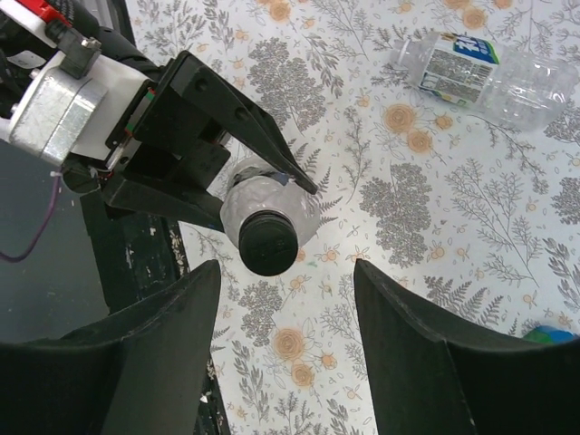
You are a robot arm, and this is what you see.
Please say distance from gripper finger tip until the black cap at (268, 239). Reply in plain English.
The gap from the gripper tips to the black cap at (268, 239) is around 0.029 m.
